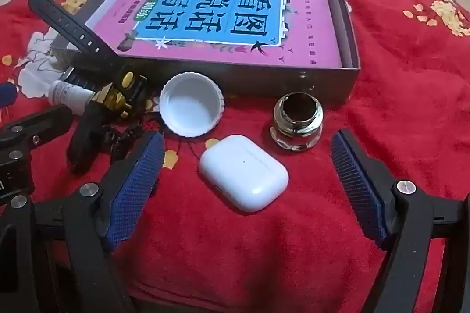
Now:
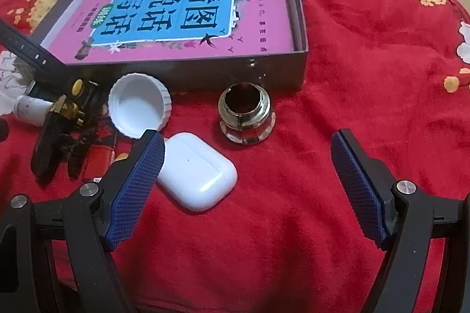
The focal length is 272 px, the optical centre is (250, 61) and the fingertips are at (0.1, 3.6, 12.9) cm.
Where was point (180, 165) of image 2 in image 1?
[234, 166]
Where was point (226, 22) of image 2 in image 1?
[276, 32]
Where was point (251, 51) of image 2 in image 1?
[301, 63]
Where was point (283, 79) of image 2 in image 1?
[330, 92]
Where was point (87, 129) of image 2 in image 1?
[132, 122]
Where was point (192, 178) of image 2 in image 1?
[246, 179]
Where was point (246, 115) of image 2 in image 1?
[302, 124]
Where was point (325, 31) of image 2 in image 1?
[368, 50]
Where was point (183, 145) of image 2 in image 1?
[238, 146]
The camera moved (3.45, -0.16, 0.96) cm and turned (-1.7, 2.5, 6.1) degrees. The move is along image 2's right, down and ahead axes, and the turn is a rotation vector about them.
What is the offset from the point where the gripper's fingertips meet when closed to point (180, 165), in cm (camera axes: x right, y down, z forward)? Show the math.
In image 1: (234, 166)
Lens distortion: too large to triangulate
Depth by eye ≈ 15.9 cm
Right of the camera ≈ -4.4 cm
Down from the camera ≈ 6.6 cm
Offset = (right, down, depth) - fingertips = (-4.4, 6.6, 15.9) - (0.1, 3.6, 12.9) = (-4.5, 3.0, 3.0) cm
Between the fingers? no
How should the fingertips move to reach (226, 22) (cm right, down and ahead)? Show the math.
In image 1: (276, 32)
Lens distortion: small
Corrected for the turn = (276, 32) rotated by (1.7, -2.5, -6.1) degrees = (261, 22)
Parallax in x = 261 - 226 = 35 px
Pixels from centre = 261 - 250 = 11 px
Depth = (focal length × move right - pixels from centre × move ahead) / parallax = (272 × 3.45 - 11 × 0.96) / 35 = (938.4 - 10.56) / 35 = 927.84 / 35 = 26.5 cm
Right of the camera = (x - centre x) × depth / focal length = (226 - 250) × 26.5 / 272 = -2.3 cm
Down from the camera = (y - centre y) × depth / focal length = (22 - 61) × 26.5 / 272 = -3.8 cm
Offset = (right, down, depth) - fingertips = (-2.3, -3.8, 26.5) - (0.1, 3.6, 12.9) = (-2.4, -7.4, 13.6) cm
Between the fingers? no
